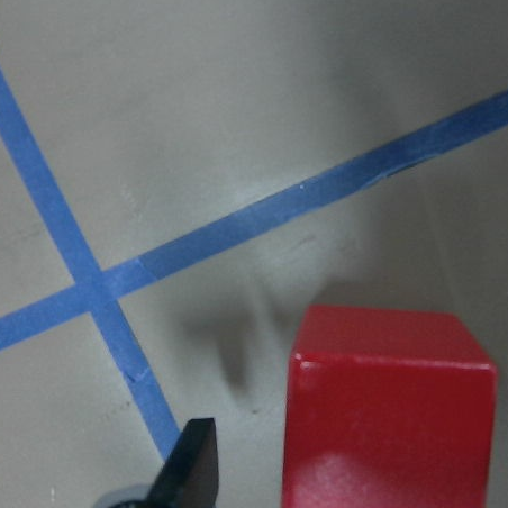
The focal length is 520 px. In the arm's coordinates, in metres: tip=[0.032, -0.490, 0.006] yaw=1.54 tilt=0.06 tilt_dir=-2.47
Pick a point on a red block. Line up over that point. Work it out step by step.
Red block: pixel (393, 413)
Spot straight below the gripper: (370, 427)
Gap right in the picture ≈ 0.004 m
Gap up in the picture ≈ 0.019 m
Picture right, in the arm's axes = (cos(yaw), sin(yaw)) = (cos(1.54), sin(1.54)) = (0.031, 1.000)
Picture up, in the arm's axes = (-sin(yaw), cos(yaw)) = (-1.000, 0.031)
Move = gap right × picture right + gap up × picture up = 0.004 × (0.031, 1.000) + 0.019 × (-1.000, 0.031) = (-0.019, 0.005) m
New position = tip + move = (0.032, -0.490) + (-0.019, 0.005) = (0.013, -0.485) m
Distance to move = √((-0.019)² + 0.005²) = 0.01965 m
Already lined up (within 0.02 m)? 0.01965 < 0.02, so yes
